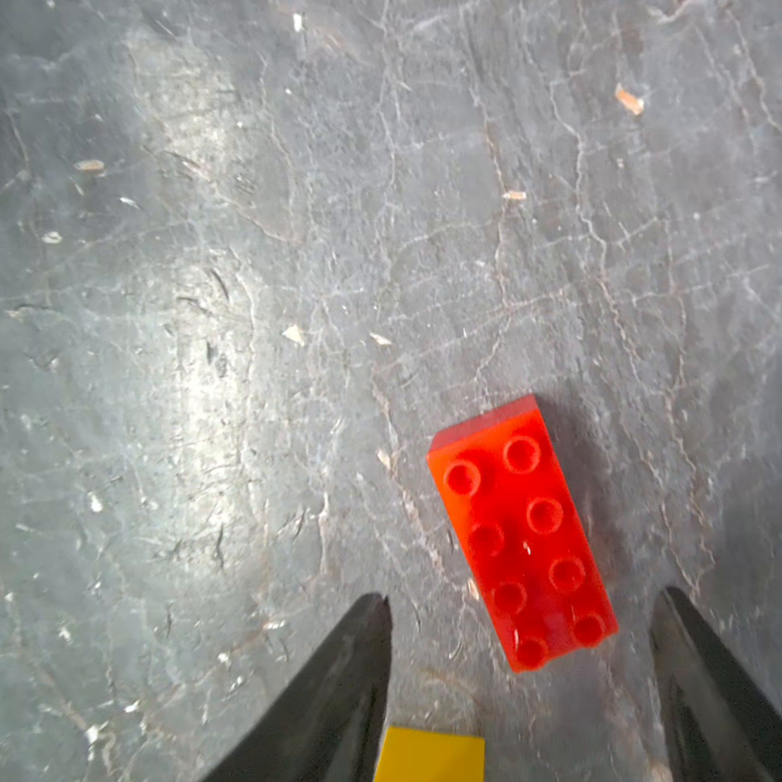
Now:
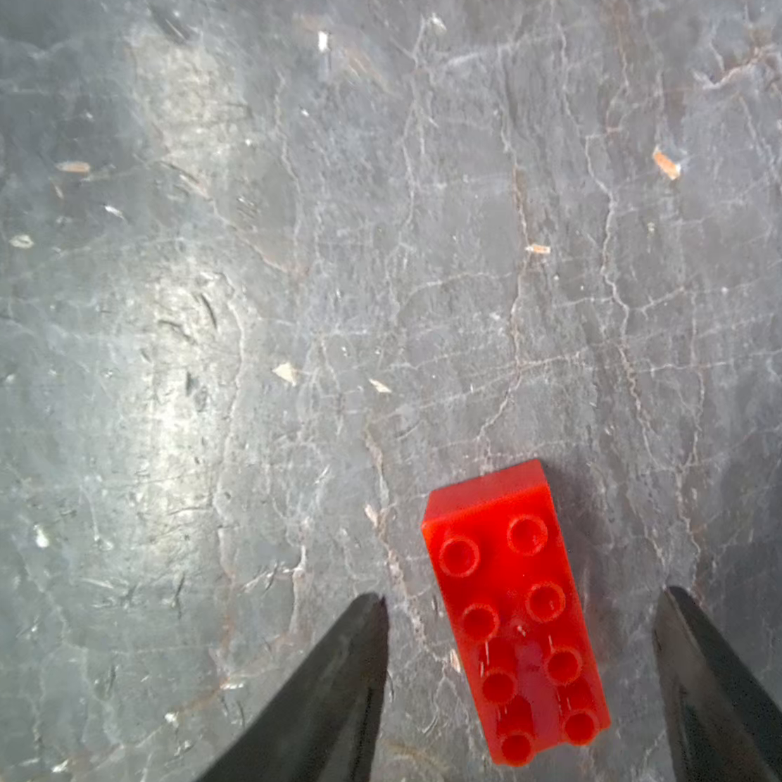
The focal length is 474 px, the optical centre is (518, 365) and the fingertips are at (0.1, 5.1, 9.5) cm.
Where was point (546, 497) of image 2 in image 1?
[540, 424]
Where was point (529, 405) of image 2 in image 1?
[520, 344]
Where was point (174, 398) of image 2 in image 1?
[198, 366]
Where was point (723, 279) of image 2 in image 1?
[695, 205]
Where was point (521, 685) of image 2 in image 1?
[529, 595]
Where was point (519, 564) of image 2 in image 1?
[518, 482]
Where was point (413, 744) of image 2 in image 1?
[442, 669]
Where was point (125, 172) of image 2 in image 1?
[135, 164]
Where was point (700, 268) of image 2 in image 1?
[671, 197]
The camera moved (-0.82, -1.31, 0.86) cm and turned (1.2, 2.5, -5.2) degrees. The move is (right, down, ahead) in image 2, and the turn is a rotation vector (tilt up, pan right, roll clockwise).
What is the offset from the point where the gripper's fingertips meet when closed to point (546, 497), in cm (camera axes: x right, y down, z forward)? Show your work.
Match in image 1: (540, 424)
Lens distortion: small
With the camera's turn undone = (540, 424) rotated by (-1.2, -2.5, 5.2) degrees = (513, 435)
Parallax in y = 435 - 497 = -62 px
Pixels from centre = 435 - 365 = 70 px
Depth = (focal length * move down - pixels from centre * move ahead) / parallax = (474 * (-1.31) - 70 * 0.86) / (-62) = (-620.94 - 60.2) / (-62) = -681.14 / (-62) = 11.0 cm
Right of the camera: about 0.6 cm
Down from the camera: about 2.9 cm
From the fingertips = (right, down, depth) - fingertips = (0.6, 2.9, 11.0) - (0.1, 5.1, 9.5) = (0.5, -2.2, 1.5) cm
Is that point where the fingertips would close? no
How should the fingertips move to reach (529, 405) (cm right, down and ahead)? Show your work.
Match in image 1: (520, 344)
Lens distortion: small, but non-square pixels can throw off triangulation
Depth by eye: about 12.8 cm
Right of the camera = (x - centre x) * depth / focal length = (529 - 518) * 12.8 / 474 = 0.3 cm
Down from the camera = (y - centre y) * depth / focal length = (405 - 365) * 12.8 / 474 = 1.1 cm
From the fingertips = (right, down, depth) - fingertips = (0.3, 1.1, 12.8) - (0.1, 5.1, 9.5) = (0.2, -4.0, 3.3) cm
Is that point where the fingertips would close? no
